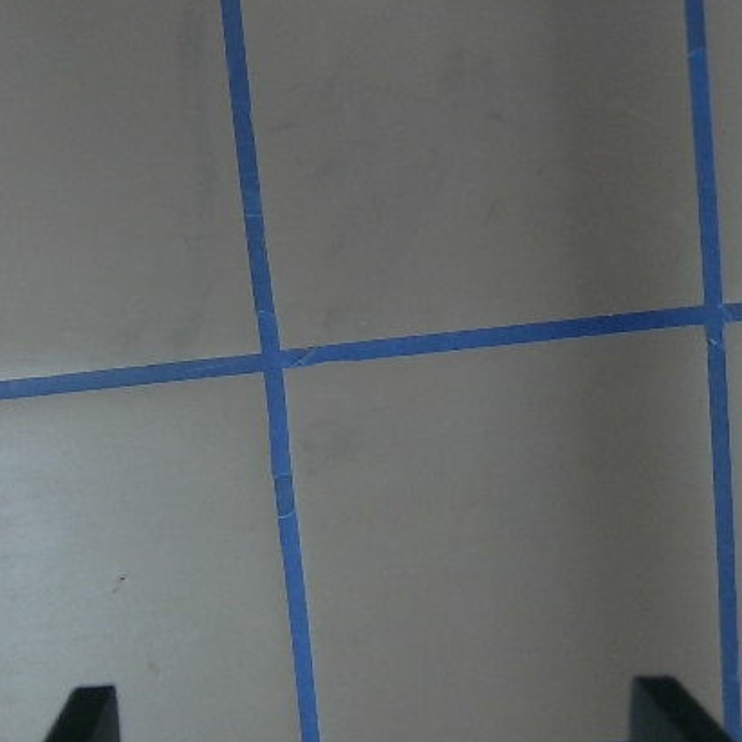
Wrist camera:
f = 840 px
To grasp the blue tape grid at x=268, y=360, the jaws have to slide left.
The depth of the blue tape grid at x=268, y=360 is 44.8 cm.
